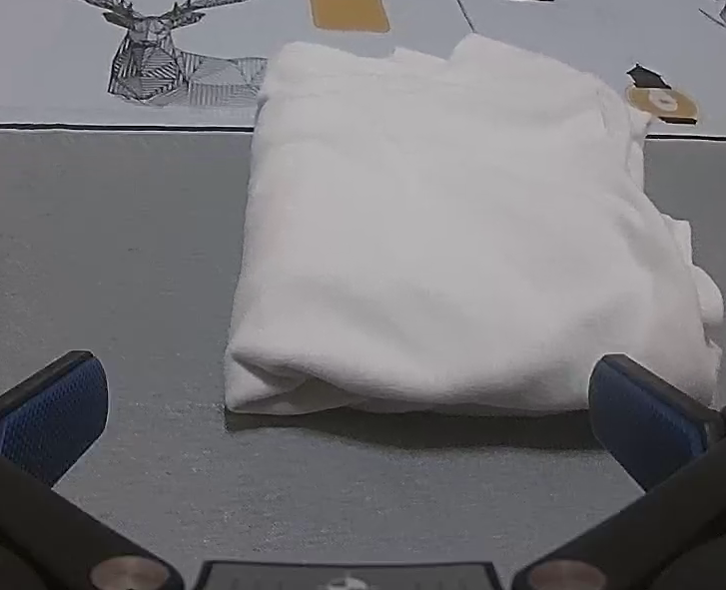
| front-most of the surface at (52, 513), the surface at (334, 322) | the surface at (52, 513) |
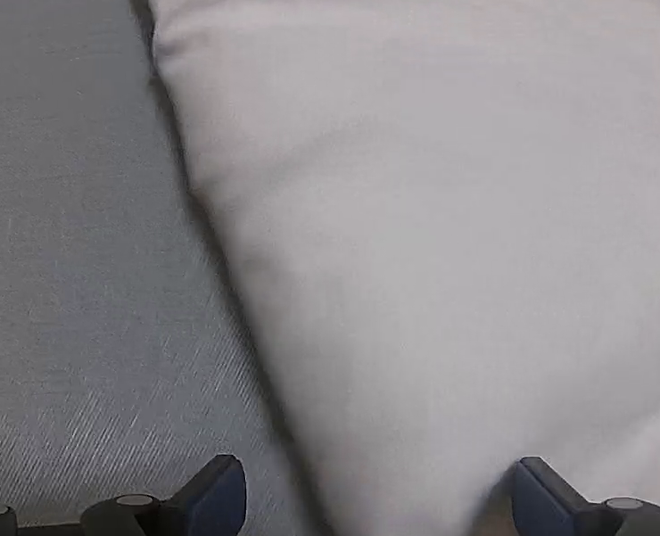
| front-most of the surface at (303, 125), the surface at (476, 416) | the surface at (476, 416) |
